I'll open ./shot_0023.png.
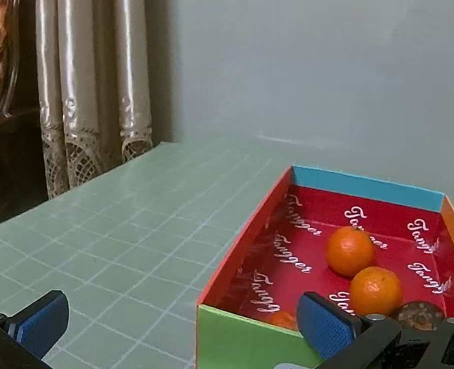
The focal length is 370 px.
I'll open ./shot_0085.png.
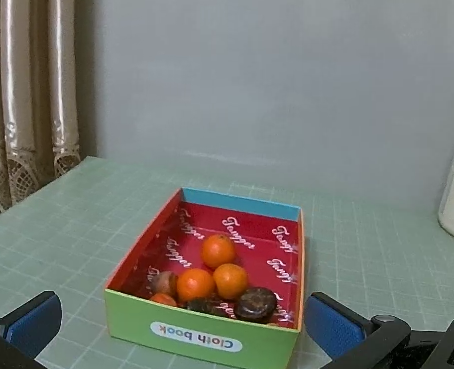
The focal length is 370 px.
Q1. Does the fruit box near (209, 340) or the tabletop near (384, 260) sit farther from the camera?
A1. The tabletop.

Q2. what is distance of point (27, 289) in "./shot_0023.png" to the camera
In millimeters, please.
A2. 251 millimeters.

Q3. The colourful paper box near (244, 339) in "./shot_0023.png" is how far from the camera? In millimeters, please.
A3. 163 millimeters.

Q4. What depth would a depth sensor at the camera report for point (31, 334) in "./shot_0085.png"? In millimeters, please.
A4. 96 millimeters.

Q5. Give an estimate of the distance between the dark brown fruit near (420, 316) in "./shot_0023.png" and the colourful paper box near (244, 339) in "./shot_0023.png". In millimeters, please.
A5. 124 millimeters.

